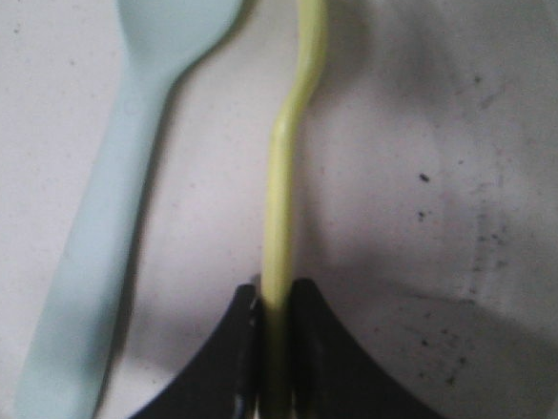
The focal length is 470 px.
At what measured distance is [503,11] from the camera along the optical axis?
11.4 cm

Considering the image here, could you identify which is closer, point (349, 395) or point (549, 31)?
point (349, 395)

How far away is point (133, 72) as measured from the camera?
0.393 ft

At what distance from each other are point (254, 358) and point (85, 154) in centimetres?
7.7

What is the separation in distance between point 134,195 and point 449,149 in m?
0.082

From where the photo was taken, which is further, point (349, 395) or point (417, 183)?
point (417, 183)

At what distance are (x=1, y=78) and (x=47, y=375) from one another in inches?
3.13

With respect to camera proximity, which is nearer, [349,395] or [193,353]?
[349,395]

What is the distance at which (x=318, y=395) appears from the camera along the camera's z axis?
0.071 meters

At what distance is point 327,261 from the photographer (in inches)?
4.95

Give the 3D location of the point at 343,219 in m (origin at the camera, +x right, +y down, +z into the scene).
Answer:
(0.017, 0.003, 0.125)

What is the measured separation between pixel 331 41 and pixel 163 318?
8.6 cm

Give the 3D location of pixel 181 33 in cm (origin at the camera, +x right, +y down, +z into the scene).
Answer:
(-2.4, -4.4, 11.5)

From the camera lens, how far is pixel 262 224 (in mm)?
126

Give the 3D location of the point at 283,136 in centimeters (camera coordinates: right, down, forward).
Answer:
(0.1, -1.7, 11.2)

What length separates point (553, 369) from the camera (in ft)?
0.386

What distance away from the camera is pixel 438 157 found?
123mm

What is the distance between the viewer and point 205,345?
8.6cm

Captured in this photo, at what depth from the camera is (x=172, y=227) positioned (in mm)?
125

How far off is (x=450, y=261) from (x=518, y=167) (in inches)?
1.12

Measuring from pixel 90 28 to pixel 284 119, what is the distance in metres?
0.059
